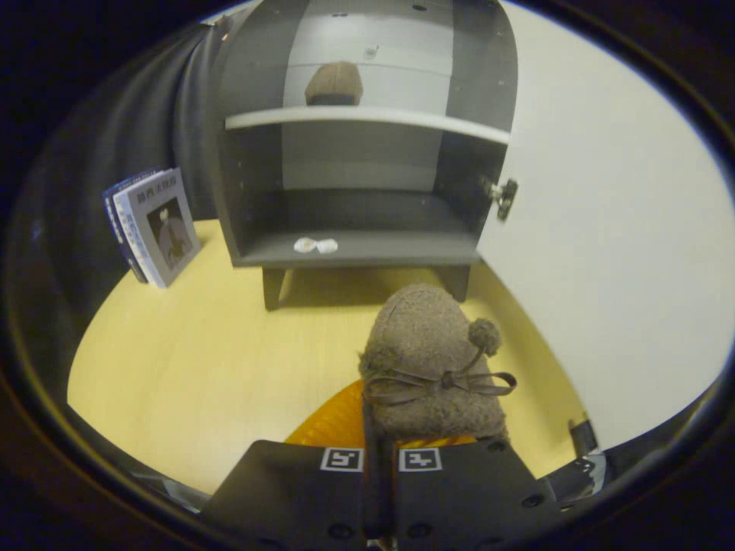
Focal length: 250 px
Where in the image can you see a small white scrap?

[310, 245]

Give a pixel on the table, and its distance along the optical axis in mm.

[194, 367], 281 mm

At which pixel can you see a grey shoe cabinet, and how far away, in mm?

[362, 249], 327 mm

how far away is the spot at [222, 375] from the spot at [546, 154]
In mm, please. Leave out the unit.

492

